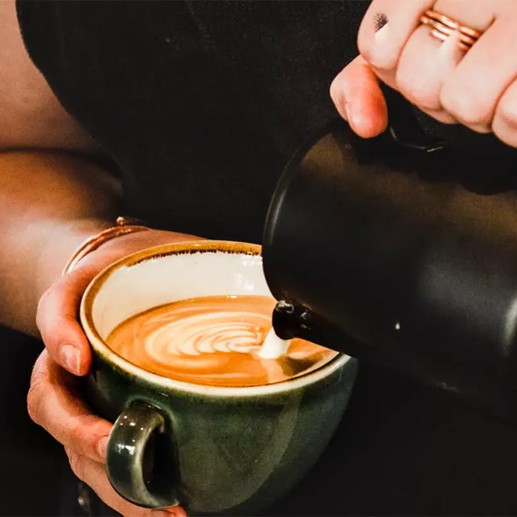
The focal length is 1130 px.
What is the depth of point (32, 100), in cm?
66.4
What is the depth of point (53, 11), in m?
0.63
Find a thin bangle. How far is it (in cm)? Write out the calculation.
Pixel: (102, 240)
Endpoints: (63, 267), (137, 220)
Apparent size = √((137 - 63)² + (267 - 220)²) = 88 px
True size ≈ 4.5 cm
Depth = focal length × true size / apparent size = 1130 × 4.5 / 88 = 57.8 cm
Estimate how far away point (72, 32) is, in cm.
63.9
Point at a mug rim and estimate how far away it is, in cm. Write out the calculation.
Pixel: (183, 384)
Endpoints: (90, 282), (320, 380)
Apparent size = √((320 - 90)² + (380 - 282)²) = 250 px
True size ≈ 9.8 cm
Depth = focal length × true size / apparent size = 1130 × 9.8 / 250 = 44.3 cm
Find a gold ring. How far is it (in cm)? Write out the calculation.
Pixel: (448, 28)
Endpoints: (421, 15), (475, 41)
Apparent size = √((475 - 421)² + (41 - 15)²) = 60 px
True size ≈ 2.0 cm
Depth = focal length × true size / apparent size = 1130 × 2.0 / 60 = 37.7 cm
